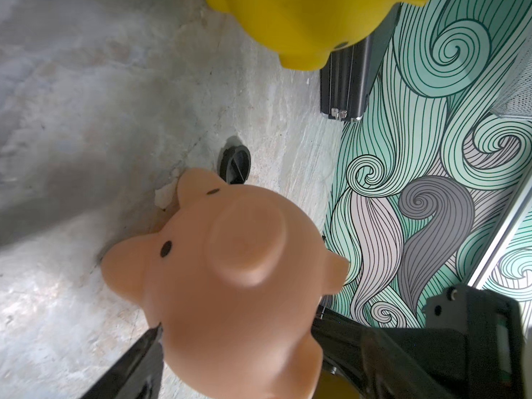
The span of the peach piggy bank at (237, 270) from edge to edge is 93 millimeters.
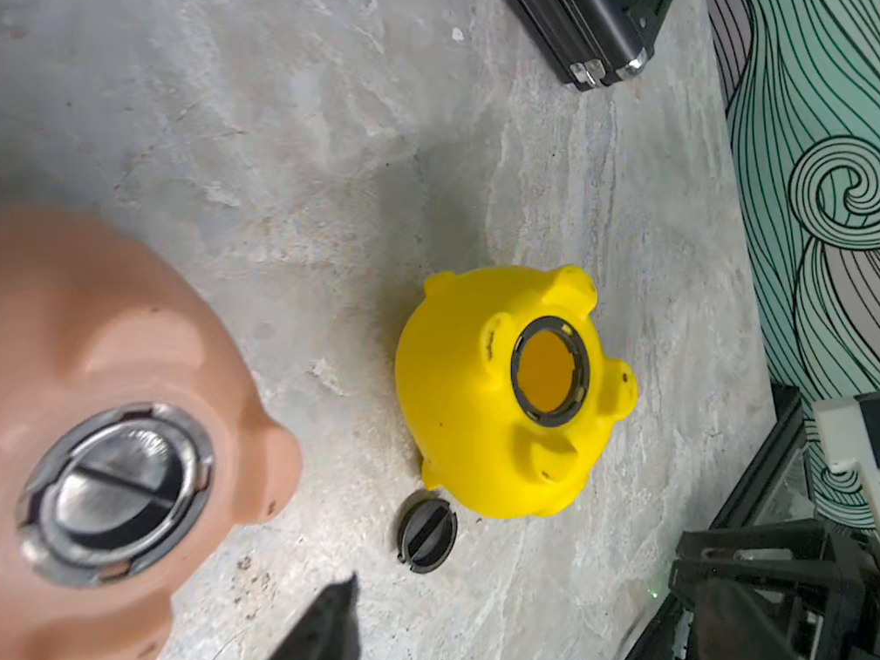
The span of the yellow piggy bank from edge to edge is 116 millimeters.
